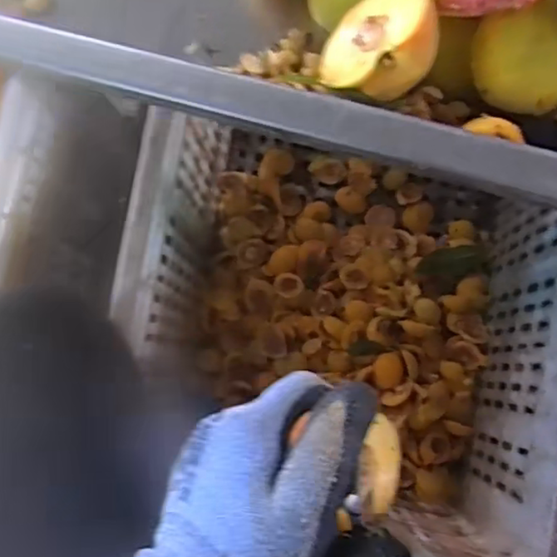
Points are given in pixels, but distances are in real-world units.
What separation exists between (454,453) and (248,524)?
0.487m

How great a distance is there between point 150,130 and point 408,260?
1.214 feet

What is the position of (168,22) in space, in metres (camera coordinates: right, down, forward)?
(-0.067, -0.152, 0.373)

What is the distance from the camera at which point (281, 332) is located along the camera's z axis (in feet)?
2.327

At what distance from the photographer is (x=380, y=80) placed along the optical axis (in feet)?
1.034

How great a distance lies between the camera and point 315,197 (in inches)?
30.65

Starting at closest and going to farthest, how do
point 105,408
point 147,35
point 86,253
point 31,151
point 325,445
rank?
point 325,445, point 147,35, point 105,408, point 31,151, point 86,253

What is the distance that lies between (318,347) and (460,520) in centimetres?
22.8

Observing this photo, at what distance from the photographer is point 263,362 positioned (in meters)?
0.711

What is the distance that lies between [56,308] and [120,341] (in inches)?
2.24

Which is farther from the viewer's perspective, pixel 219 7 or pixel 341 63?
pixel 219 7

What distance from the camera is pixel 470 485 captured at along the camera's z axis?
2.223 feet

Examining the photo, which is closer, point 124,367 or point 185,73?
point 185,73

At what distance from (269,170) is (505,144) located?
490 millimetres

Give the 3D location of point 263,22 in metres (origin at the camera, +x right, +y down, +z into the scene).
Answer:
(-0.010, -0.150, 0.374)

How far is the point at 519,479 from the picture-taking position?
0.523 m

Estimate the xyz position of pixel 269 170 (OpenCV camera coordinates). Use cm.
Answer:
(-1.4, -13.3, 77.6)

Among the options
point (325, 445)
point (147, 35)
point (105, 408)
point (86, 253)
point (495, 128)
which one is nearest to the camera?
point (325, 445)

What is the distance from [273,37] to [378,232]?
0.413 m

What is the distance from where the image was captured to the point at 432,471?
0.663m

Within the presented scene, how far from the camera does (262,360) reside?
0.713 meters

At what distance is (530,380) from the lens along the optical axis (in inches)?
21.31

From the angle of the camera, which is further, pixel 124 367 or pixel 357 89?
pixel 124 367
